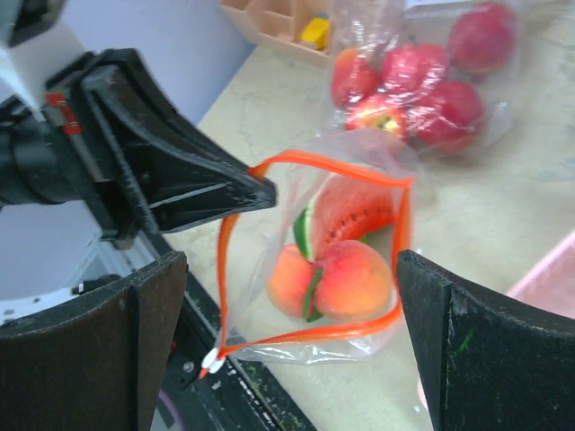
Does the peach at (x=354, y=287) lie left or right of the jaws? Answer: Right, judging by the image.
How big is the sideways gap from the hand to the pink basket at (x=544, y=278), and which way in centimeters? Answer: 21.7 cm right.
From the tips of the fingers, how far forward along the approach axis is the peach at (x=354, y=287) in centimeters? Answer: 5.5 cm more.
